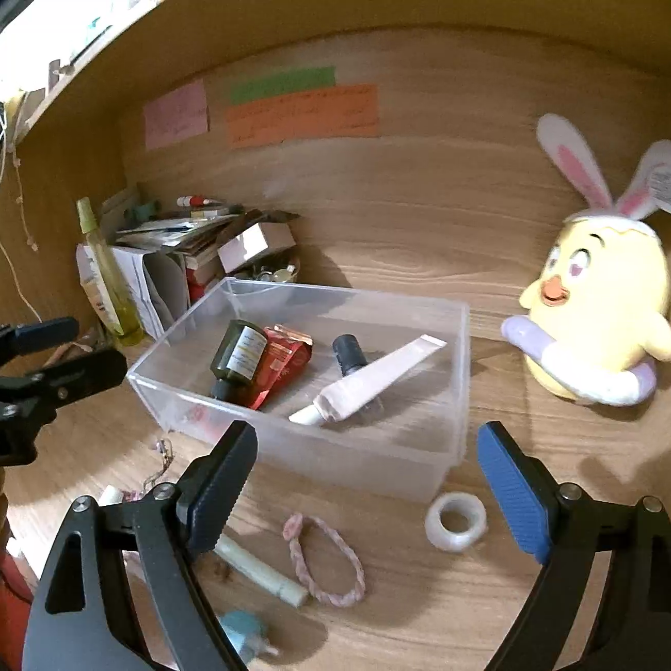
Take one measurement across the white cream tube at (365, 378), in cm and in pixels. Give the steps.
True size ≈ 2.9 cm
Edges: (359, 368), (377, 396)
Size in pixels = sqrt((377 - 359)^2 + (396 - 368)^2) = 33 px
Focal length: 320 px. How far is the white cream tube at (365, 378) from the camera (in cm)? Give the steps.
Depth = focal length * true size / size in pixels = 320 * 2.9 / 33 = 28.1 cm
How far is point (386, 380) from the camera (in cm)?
26.3
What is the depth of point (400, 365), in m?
0.270
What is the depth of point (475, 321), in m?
0.380
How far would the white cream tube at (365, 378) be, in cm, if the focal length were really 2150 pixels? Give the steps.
Depth = focal length * true size / size in pixels = 2150 * 2.9 / 33 = 188.9 cm
